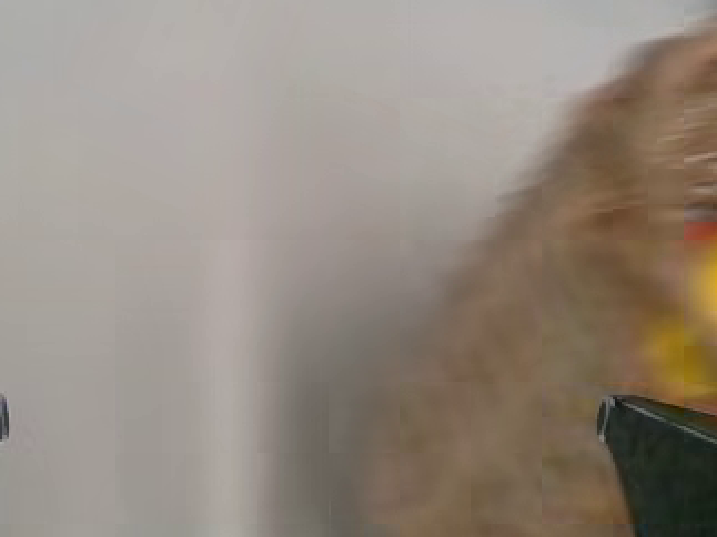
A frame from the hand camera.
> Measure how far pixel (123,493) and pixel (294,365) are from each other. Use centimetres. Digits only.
5.7
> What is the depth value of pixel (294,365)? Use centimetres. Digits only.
22.2
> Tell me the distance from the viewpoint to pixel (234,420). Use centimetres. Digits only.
20.6
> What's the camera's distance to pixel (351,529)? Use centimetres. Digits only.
19.9
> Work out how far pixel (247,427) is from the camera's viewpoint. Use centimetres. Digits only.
20.6
